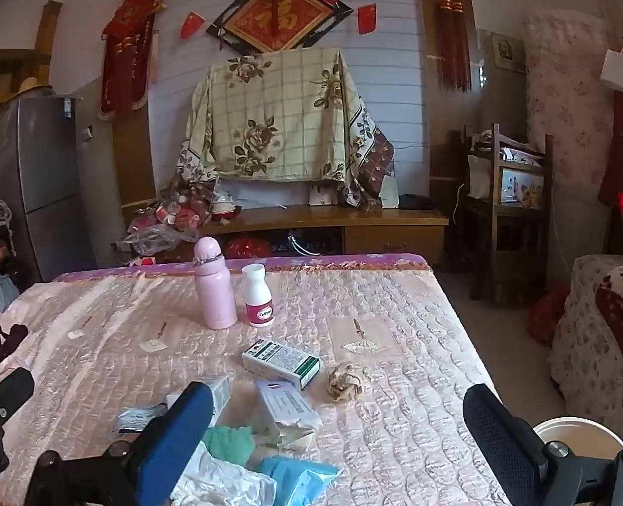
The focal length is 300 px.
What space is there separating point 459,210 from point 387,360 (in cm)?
147.2

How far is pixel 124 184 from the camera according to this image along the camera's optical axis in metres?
1.836

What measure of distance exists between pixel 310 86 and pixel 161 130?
1004 millimetres

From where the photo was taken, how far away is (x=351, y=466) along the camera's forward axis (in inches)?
10.02

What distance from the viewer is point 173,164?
1778 millimetres

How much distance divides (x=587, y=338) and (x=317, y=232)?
4.388 ft

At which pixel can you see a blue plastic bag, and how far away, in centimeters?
[291,499], 20.1 centimeters

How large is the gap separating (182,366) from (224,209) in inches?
51.67

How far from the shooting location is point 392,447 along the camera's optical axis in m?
0.272

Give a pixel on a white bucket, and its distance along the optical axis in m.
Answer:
(576, 433), 0.291 m

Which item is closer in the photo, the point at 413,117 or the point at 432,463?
the point at 432,463

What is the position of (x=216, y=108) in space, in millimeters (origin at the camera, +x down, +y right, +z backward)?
(-848, -553, -1542)

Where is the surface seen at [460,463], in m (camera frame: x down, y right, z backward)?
(0.220, 0.157, -0.234)

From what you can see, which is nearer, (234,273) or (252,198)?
(234,273)

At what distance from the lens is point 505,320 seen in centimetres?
118.8

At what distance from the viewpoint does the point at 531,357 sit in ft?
3.019

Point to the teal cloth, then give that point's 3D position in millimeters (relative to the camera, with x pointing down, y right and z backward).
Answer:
(230,441), at (179, -83, -245)

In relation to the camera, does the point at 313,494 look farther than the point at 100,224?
No

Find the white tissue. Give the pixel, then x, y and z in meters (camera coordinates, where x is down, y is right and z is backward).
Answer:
(223, 490), at (0.210, -0.087, -0.203)

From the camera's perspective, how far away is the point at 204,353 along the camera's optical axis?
1.531 feet

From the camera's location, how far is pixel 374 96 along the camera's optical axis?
157.8 centimetres
